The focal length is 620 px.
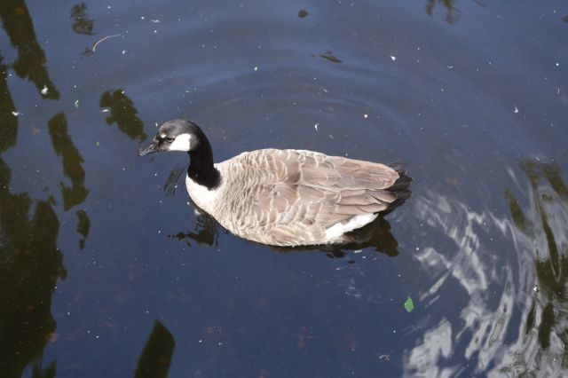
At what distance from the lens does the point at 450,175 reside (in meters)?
6.86

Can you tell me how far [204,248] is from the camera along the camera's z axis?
637cm

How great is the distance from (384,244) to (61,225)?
3339 millimetres

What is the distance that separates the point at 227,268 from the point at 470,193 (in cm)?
272

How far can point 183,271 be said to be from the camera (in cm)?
614

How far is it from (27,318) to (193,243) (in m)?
1.69

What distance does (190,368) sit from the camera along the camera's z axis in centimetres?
552

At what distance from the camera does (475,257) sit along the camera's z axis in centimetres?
619

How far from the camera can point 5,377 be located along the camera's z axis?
213 inches

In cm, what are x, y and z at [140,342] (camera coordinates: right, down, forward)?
(-130, 139, 566)

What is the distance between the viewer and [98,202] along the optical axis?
6637 millimetres

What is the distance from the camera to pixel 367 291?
600cm

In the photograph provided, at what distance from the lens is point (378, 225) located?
655 centimetres

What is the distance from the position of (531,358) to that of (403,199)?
183 centimetres

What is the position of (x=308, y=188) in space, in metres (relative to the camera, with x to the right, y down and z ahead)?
(0.24, 0.00, 6.01)

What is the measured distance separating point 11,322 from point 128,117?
2.73m

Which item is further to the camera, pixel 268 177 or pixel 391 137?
pixel 391 137

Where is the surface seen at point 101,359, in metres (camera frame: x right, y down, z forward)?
(-1.63, 1.52, 5.54)

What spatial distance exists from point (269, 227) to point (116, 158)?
2.11 m

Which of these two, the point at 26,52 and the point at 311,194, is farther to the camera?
the point at 26,52

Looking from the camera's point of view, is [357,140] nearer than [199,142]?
No
